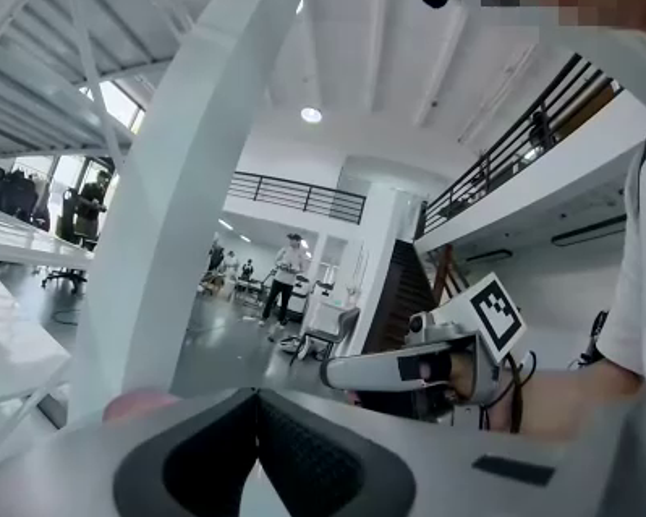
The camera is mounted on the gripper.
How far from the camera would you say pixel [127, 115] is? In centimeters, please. 442 centimeters
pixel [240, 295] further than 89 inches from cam yes
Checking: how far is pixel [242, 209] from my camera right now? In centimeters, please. 645 centimeters
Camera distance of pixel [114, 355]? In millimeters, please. 431 millimeters
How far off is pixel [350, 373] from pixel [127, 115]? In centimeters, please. 742 centimeters
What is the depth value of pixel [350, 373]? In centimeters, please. 21 centimeters
